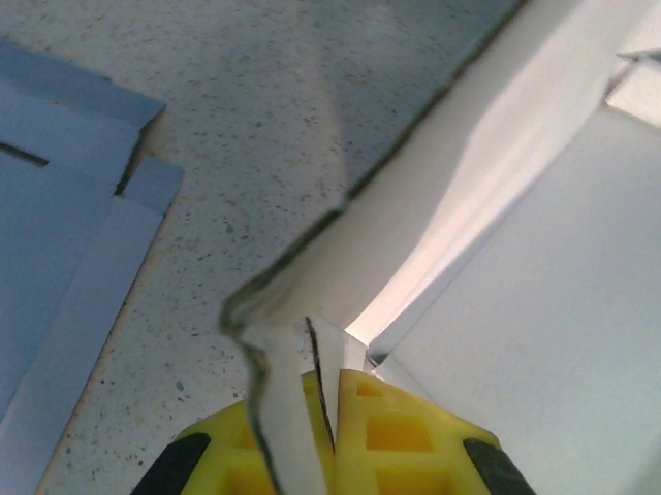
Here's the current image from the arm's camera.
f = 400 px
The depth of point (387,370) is 0.201 m.
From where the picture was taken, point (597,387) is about 0.195 m away.
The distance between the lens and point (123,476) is 0.198 m.
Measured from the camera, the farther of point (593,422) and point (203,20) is point (203,20).
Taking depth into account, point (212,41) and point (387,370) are 0.216 m apart.
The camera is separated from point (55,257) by 0.208 m.
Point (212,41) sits 0.242 m from the camera.
